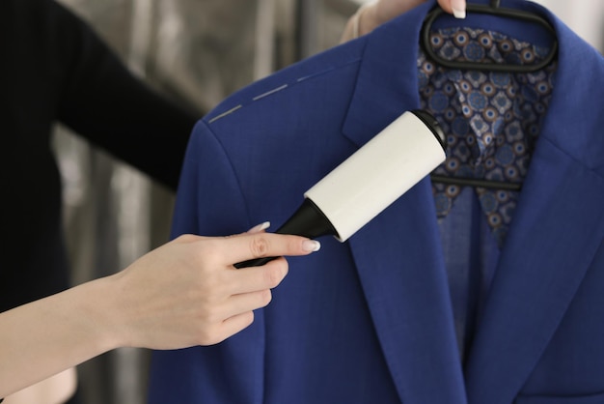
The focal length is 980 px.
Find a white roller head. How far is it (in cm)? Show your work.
Position in the image: (379, 172)
Endpoints: (326, 216), (437, 125)
Size in pixels = √((437 − 326)² + (216 − 125)²) = 144 px
Physical size ≈ 10.0 cm
Depth = focal length × physical size / size in pixels = 980 × 10.0 / 144 = 68.1 cm
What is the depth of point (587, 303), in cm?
72.0
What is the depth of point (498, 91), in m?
0.768
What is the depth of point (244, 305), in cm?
65.9
